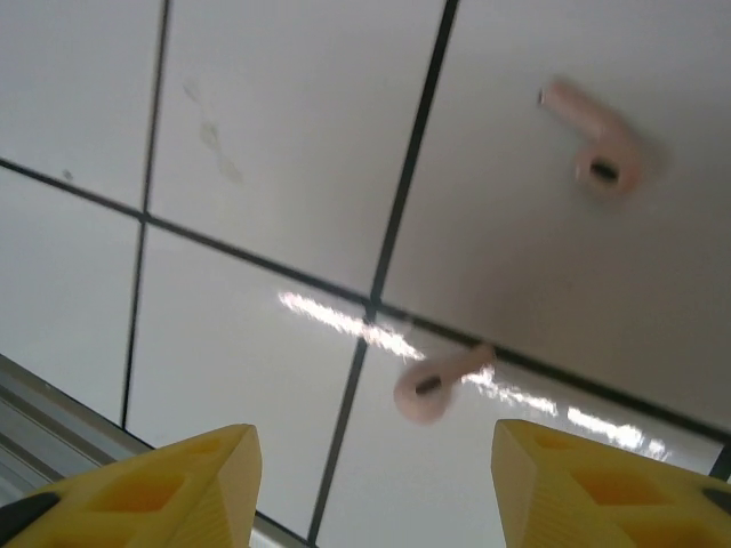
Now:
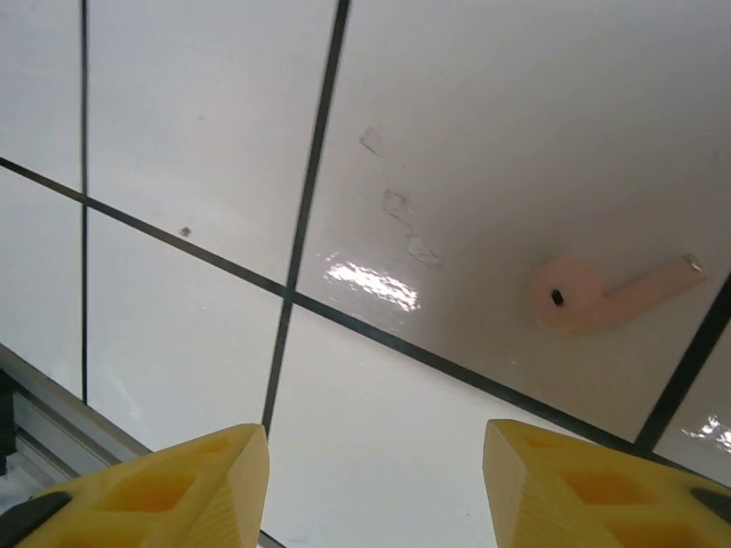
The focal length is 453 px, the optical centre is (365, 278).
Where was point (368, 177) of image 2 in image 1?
[190, 117]
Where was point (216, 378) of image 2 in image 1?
[93, 298]
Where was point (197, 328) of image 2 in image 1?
[77, 256]
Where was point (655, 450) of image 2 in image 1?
[380, 298]
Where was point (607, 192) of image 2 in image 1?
[331, 112]
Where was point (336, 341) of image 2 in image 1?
[177, 250]
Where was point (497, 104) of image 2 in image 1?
[264, 57]
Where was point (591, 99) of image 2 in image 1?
[316, 50]
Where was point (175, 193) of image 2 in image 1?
[59, 143]
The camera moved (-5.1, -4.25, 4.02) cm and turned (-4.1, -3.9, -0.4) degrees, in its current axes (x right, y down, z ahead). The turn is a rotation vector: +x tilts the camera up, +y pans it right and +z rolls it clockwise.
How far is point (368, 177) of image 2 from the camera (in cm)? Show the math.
In image 1: (190, 117)
Lens distortion: small
With the camera's turn undone = (190, 117) rotated by (4.1, 3.9, 0.4) degrees = (221, 83)
Parallax in x = 221 - 368 = -147 px
Pixels from centre = 221 - 365 = -144 px
Depth = (focal length * move right - pixels from centre * move ahead) / parallax = (453 * (-5.1) - (-144) * 4.02) / (-147) = (-2310.3 - (-578.88)) / (-147) = -1731.42 / (-147) = 11.8 cm
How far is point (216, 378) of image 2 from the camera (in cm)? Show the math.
In image 1: (93, 298)
Lens distortion: small
With the camera's turn undone = (93, 298) rotated by (4.1, 3.9, 0.4) degrees = (133, 264)
Parallax in y = 264 - 378 = -114 px
Pixels from centre = 264 - 278 = -14 px
Depth = (focal length * move down - pixels from centre * move ahead) / parallax = (453 * (-4.25) - (-14) * 4.02) / (-114) = (-1925.25 - (-56.28)) / (-114) = -1868.97 / (-114) = 16.4 cm
